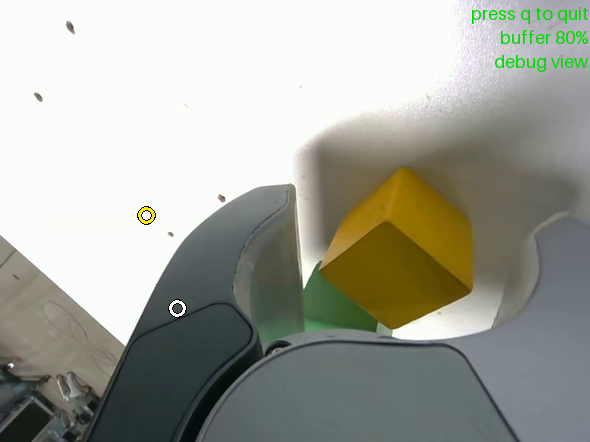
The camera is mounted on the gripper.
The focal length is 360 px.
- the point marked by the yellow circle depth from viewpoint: 9 in
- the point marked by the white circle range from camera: 3 in
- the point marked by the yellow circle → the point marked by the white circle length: 7 in
